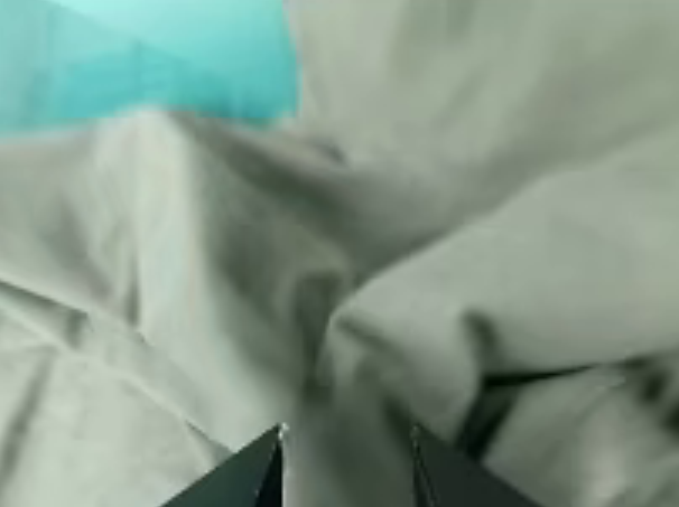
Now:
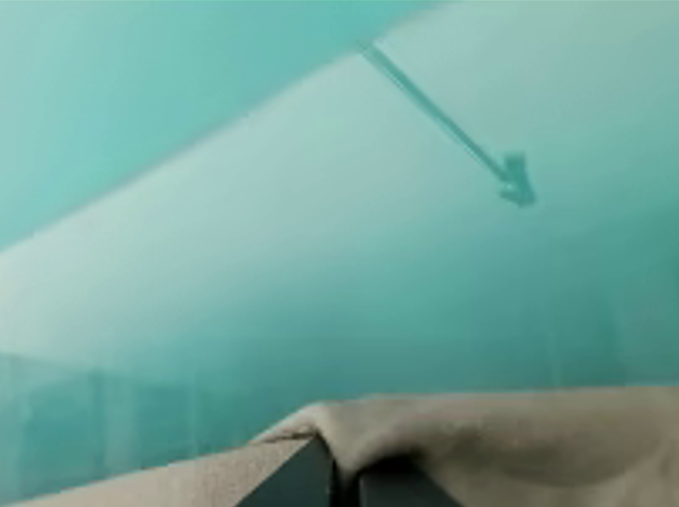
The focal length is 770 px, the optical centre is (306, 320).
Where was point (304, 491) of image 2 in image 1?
on the gripper
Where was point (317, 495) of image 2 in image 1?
on the gripper
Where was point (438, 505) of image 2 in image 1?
on the gripper
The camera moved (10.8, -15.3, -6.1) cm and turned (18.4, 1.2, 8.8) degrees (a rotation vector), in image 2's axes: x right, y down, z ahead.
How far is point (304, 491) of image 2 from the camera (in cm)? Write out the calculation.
Same point in image 1: it moves with the camera, so can't triangulate
Depth by eye: about 15.2 cm
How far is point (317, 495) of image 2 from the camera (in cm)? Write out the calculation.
Same point in image 1: it moves with the camera, so can't triangulate
Depth by eye: about 15.1 cm
